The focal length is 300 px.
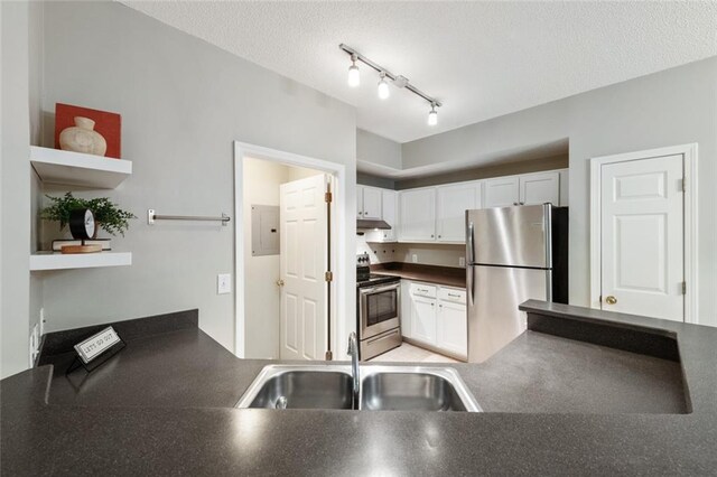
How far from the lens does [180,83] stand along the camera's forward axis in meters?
1.75

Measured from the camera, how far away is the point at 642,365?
1222mm

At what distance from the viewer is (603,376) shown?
1.14 meters

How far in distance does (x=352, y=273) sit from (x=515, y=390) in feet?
5.81

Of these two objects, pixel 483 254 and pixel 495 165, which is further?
pixel 495 165

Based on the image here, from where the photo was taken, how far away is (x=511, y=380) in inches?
44.1

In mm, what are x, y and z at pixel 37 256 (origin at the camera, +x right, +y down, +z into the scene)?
(-1093, 63, 1024)

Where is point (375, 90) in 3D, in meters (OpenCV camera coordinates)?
(0.14, -1.20, 2.43)

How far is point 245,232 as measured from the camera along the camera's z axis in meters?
3.12

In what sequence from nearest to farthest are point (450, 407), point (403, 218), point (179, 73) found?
point (450, 407) < point (179, 73) < point (403, 218)

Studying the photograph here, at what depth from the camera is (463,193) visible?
3576 mm

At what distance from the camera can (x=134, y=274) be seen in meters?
1.58

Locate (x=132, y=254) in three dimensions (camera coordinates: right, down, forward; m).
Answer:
(-1.18, 0.08, 1.57)

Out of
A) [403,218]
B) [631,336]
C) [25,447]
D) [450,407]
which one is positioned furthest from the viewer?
[403,218]

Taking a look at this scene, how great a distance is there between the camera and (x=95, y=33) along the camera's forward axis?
58.2 inches

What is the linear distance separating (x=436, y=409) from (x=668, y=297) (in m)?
2.11

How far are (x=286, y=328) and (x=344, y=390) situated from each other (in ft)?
6.96

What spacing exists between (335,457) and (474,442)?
0.25 metres

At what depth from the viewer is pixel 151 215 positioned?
1624 millimetres

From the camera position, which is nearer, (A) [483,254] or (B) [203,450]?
(B) [203,450]

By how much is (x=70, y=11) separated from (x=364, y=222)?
279 centimetres

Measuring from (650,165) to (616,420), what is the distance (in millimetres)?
2404

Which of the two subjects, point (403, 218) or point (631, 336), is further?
point (403, 218)
